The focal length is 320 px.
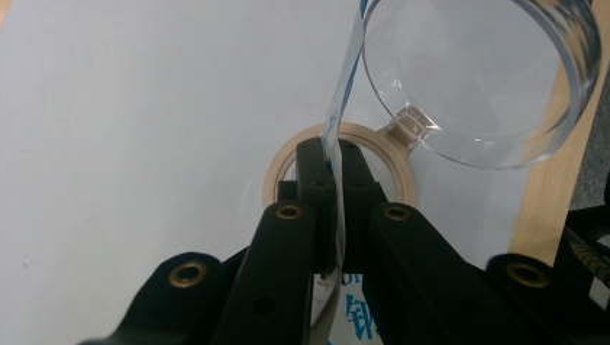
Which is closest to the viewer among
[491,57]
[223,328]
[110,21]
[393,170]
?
[223,328]

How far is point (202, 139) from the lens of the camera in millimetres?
272

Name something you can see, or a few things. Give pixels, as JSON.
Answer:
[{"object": "tan ring", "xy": [402, 173]}, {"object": "clear round glass container", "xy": [489, 79]}]

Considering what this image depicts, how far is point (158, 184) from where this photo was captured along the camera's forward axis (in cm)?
27.0

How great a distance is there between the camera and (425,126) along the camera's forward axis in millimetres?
148

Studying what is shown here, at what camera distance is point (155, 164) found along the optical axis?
10.73 inches

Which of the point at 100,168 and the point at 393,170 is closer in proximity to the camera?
the point at 393,170

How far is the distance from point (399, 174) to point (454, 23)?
7.34 inches

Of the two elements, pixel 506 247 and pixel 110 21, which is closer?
pixel 506 247

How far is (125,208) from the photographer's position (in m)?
0.269

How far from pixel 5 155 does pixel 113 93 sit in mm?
115

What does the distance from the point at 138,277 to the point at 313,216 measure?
0.796 feet

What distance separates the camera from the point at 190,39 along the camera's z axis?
286 mm

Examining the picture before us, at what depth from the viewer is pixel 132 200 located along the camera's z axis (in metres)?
0.270

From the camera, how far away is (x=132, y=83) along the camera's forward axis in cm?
28.5

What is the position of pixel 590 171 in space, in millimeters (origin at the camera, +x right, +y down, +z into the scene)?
(855, -2, 937)

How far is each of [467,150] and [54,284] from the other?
32.9 cm

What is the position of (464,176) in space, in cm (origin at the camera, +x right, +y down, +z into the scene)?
(12.8, 0.3, 25.3)
